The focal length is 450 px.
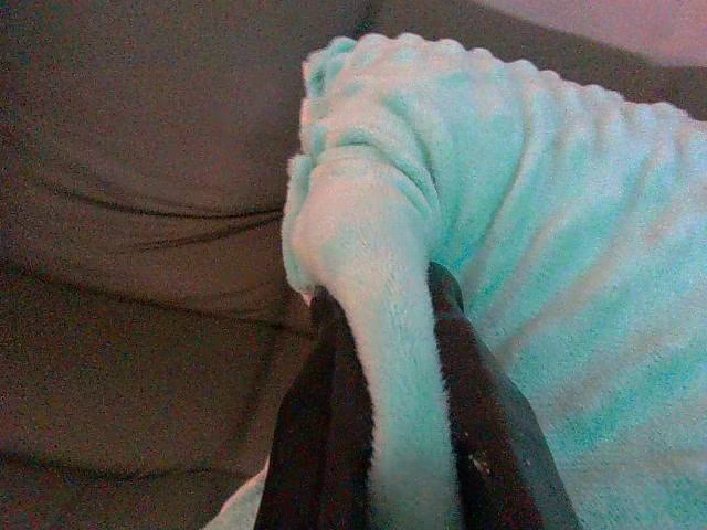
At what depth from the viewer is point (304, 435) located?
6.2 centimetres

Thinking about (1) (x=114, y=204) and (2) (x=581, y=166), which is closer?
(2) (x=581, y=166)

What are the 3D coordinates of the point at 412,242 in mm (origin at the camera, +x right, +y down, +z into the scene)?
(9, -4, 77)

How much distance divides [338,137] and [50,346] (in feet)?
1.802

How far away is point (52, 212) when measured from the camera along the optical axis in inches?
23.31

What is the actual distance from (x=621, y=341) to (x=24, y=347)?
0.595 m

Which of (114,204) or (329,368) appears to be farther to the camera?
(114,204)

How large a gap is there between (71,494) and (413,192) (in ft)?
1.550

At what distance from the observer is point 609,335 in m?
0.094

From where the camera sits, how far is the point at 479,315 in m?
0.102

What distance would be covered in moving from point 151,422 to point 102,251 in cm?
26.0

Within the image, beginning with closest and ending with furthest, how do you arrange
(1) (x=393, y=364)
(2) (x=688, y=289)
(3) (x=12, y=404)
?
1. (1) (x=393, y=364)
2. (2) (x=688, y=289)
3. (3) (x=12, y=404)

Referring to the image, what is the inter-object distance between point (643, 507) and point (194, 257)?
0.620 meters

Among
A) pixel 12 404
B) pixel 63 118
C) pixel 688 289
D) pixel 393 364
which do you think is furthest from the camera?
pixel 63 118

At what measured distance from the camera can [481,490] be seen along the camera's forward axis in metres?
0.054

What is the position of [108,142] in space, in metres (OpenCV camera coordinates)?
(-0.329, -0.161, 0.587)

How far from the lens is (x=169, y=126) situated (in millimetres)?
586

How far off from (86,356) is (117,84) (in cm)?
34.3

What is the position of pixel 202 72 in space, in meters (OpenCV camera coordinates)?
(-0.199, -0.247, 0.572)

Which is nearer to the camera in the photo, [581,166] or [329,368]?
[329,368]

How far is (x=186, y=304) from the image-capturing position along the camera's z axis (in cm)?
62.6

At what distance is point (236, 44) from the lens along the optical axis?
0.568 metres

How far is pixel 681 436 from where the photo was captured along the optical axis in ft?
0.263
